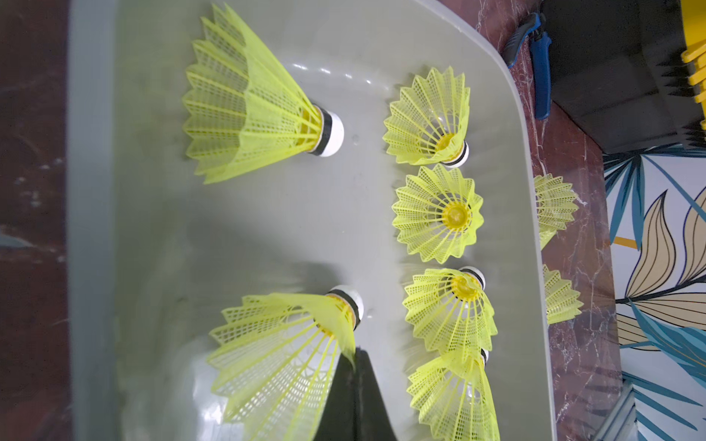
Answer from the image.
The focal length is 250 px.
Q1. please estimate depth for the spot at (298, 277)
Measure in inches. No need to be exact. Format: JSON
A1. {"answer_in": 6}

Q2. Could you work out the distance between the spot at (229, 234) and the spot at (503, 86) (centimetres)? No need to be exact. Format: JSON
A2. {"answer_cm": 22}

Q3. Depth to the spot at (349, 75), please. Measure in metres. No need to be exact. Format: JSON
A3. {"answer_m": 0.17}

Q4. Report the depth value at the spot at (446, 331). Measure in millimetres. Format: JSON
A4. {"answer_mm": 195}

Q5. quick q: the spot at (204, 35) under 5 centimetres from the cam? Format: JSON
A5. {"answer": false}

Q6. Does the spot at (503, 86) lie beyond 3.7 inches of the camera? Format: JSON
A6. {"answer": true}

